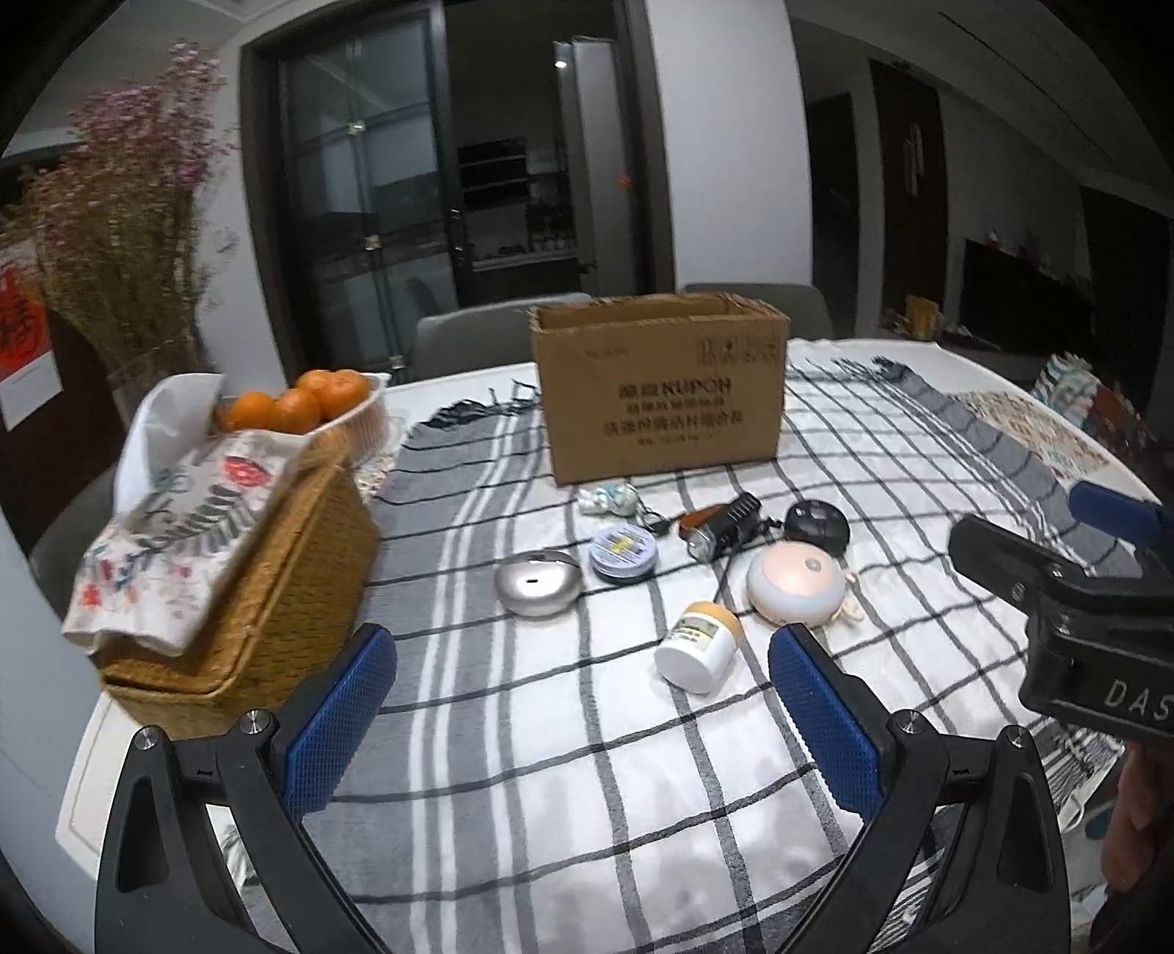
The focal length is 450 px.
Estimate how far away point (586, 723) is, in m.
0.232
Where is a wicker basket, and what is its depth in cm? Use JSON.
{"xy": [243, 588], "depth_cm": 20.9}
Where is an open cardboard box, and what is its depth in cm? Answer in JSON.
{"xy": [661, 393], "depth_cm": 38.6}
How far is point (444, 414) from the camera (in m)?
0.606
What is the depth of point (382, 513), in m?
0.426
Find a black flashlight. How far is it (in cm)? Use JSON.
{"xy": [723, 527], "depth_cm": 32.2}
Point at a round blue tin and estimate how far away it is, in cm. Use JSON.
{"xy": [622, 552], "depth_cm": 32.2}
